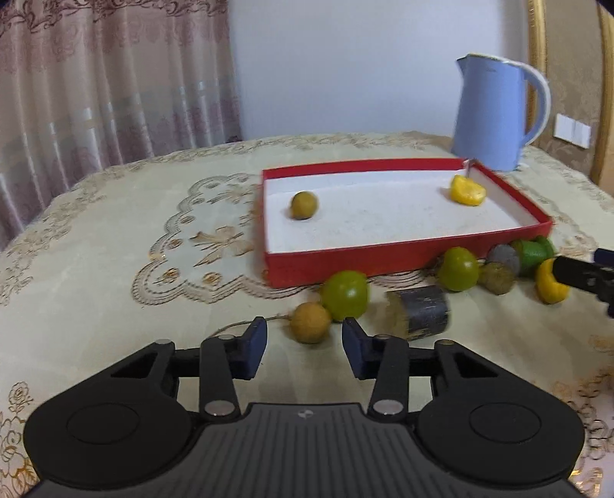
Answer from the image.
please estimate depth for the point at x=477, y=223 -> 11.5 inches
At what distance from the camera does the point at x=339, y=408 appear? -> 2.4 inches
Is the point at x=282, y=422 more in the foreground than the point at x=240, y=147? -> yes
How far away from the viewer does the point at x=234, y=447 sit? -> 1.9 inches
